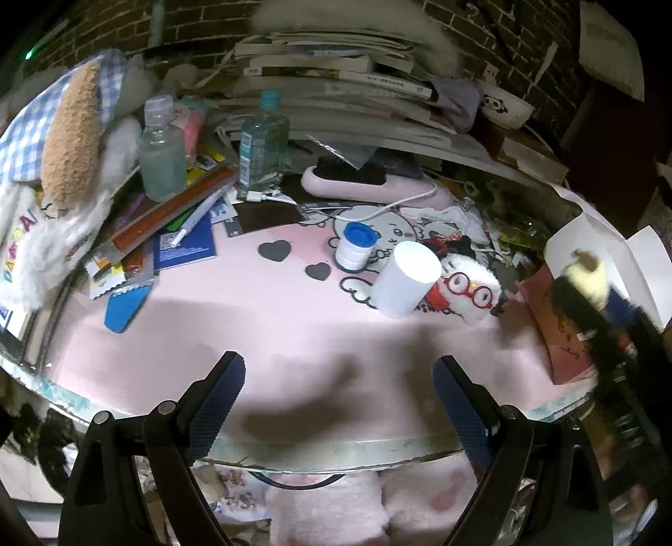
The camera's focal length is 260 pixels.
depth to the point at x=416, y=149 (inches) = 11
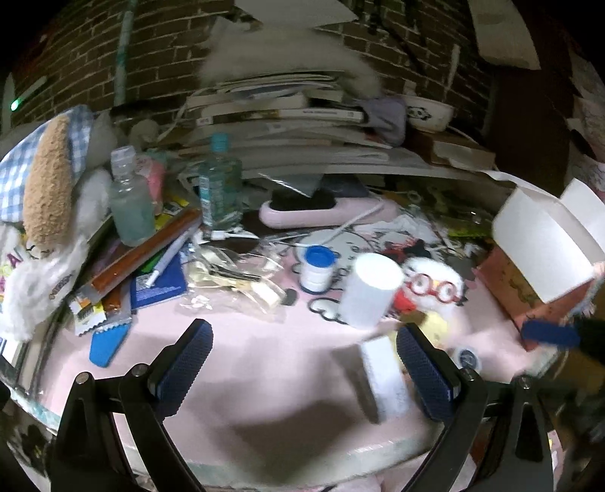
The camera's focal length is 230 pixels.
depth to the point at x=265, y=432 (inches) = 4
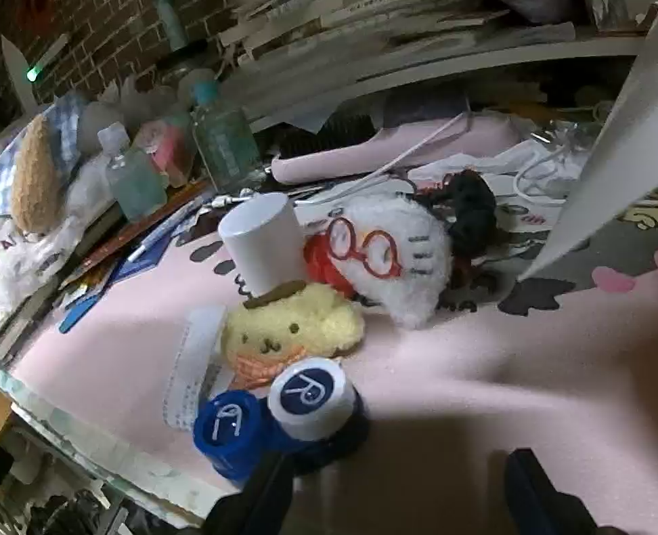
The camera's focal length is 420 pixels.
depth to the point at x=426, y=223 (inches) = 7
